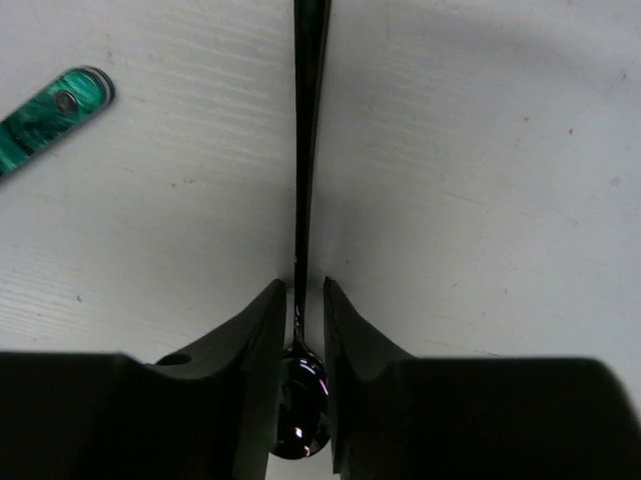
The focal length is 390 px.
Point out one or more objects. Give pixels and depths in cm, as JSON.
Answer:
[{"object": "black spoon", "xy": [307, 140], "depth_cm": 11.7}]

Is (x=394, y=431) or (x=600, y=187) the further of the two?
(x=600, y=187)

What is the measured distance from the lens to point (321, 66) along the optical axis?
4.19 inches

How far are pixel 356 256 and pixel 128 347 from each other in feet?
0.36

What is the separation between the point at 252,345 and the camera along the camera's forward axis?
86 mm

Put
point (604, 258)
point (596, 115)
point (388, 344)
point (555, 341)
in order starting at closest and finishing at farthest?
1. point (388, 344)
2. point (596, 115)
3. point (604, 258)
4. point (555, 341)

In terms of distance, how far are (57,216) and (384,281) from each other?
11.9cm

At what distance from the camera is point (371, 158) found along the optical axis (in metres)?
0.12

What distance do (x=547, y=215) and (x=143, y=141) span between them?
0.13 m

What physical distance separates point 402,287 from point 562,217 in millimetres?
58

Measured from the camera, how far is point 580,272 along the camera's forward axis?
0.455ft

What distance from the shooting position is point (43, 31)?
0.11m

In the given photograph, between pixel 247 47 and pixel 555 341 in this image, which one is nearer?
pixel 247 47

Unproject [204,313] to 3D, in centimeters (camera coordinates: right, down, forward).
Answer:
(-4.7, 2.7, 15.8)

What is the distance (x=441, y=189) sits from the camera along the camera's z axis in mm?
125

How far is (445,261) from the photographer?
0.456 feet

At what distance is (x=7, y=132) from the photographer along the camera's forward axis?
0.11m

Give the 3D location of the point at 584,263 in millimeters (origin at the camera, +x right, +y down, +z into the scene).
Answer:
(93, 6, 136)
